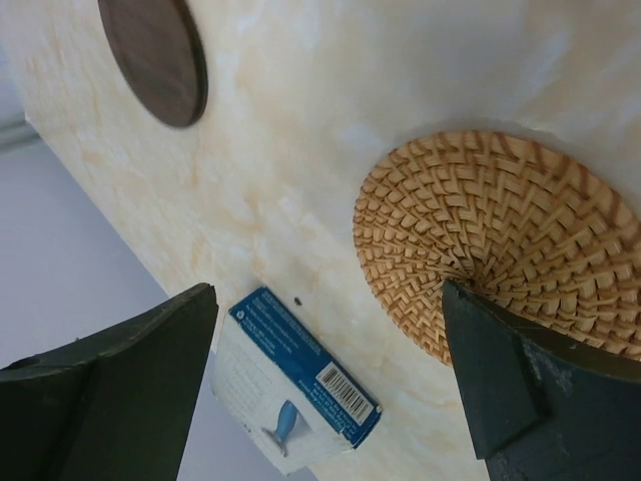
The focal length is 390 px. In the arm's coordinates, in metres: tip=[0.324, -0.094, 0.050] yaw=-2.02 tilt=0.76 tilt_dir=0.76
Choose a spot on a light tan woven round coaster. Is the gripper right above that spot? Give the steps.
Light tan woven round coaster: at (501, 242)
Where the gripper would land: (376, 254)
Offset right in the picture ≈ 0.047 m
Offset up in the picture ≈ 0.028 m
Picture right, in the arm's axes = (cos(yaw), sin(yaw)) = (cos(-2.02), sin(-2.02)) = (-0.434, -0.901)
Picture up, in the arm's axes = (-sin(yaw), cos(yaw)) = (0.901, -0.434)
Move = offset right × picture right + offset up × picture up = 0.047 × (-0.434, -0.901) + 0.028 × (0.901, -0.434) = (0.005, -0.054) m
New position = tip + move = (0.324, -0.094) + (0.005, -0.054) = (0.329, -0.148) m
Distance to move = √(0.005² + (-0.054)²) = 0.054 m
Lined up (within 0.02 m)? 0.054 ≥ 0.02, so no
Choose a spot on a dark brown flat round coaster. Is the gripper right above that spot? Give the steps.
Dark brown flat round coaster: at (155, 56)
Where the gripper would land: (376, 254)
Offset right in the picture ≈ -0.145 m
Offset up in the picture ≈ 0.063 m
Picture right, in the arm's axes = (cos(yaw), sin(yaw)) = (cos(-2.02), sin(-2.02)) = (-0.434, -0.901)
Picture up, in the arm's axes = (-sin(yaw), cos(yaw)) = (0.901, -0.434)
Move = offset right × picture right + offset up × picture up = -0.145 × (-0.434, -0.901) + 0.063 × (0.901, -0.434) = (0.120, 0.103) m
New position = tip + move = (0.324, -0.094) + (0.120, 0.103) = (0.444, 0.009) m
Distance to move = √(0.120² + 0.103²) = 0.158 m
Lined up (within 0.02 m)? 0.158 ≥ 0.02, so no
